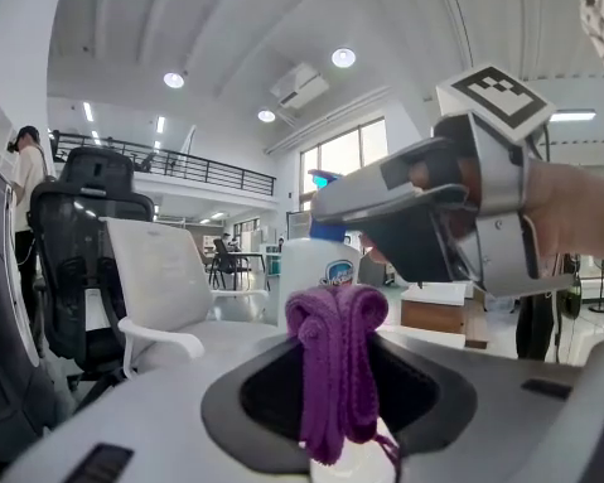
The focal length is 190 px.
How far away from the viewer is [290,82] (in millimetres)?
4071

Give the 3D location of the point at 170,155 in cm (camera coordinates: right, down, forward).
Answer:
(-384.0, -242.7, 481.7)

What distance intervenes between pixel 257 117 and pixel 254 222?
12.265 ft

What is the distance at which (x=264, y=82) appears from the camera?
14.941 feet

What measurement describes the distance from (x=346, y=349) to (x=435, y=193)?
0.100m

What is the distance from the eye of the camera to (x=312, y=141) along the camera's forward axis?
582.1 cm

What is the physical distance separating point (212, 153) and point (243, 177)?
124.9cm

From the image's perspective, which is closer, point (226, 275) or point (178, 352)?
point (178, 352)

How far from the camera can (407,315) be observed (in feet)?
3.638

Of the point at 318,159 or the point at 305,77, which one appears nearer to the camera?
the point at 305,77

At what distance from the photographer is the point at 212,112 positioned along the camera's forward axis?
513.1 centimetres

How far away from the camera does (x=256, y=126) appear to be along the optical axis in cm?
618.5

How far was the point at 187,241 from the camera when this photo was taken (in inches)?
33.99

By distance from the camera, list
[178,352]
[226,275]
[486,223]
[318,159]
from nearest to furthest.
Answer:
1. [486,223]
2. [178,352]
3. [226,275]
4. [318,159]

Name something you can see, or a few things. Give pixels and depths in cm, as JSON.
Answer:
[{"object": "purple cloth", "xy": [338, 360], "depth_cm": 7.6}]

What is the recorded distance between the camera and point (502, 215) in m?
0.073

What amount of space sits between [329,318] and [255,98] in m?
6.935

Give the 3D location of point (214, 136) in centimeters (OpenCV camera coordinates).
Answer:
(-279.8, -324.4, 541.5)
